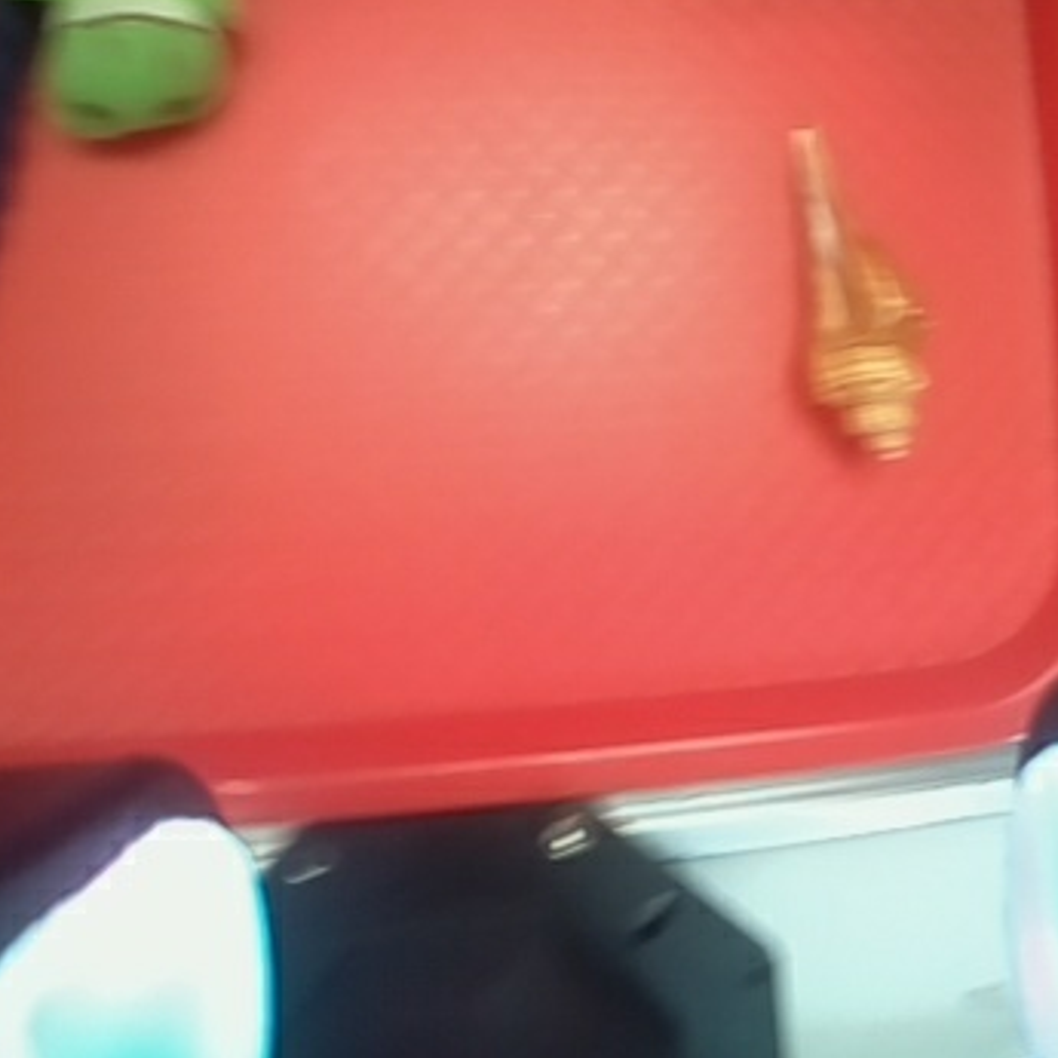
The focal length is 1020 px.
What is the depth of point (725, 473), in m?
0.261
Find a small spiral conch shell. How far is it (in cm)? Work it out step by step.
Pixel: (866, 320)
Edges: (812, 296), (909, 290)
Span in the image = √((909 − 812)² + (296 − 290)²) = 97 px
Real span ≈ 2.4 cm
Distance from the camera = focal length × real span / span in the image = 1020 × 2.4 / 97 = 25.2 cm
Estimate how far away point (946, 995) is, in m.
0.269
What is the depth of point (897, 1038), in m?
0.266
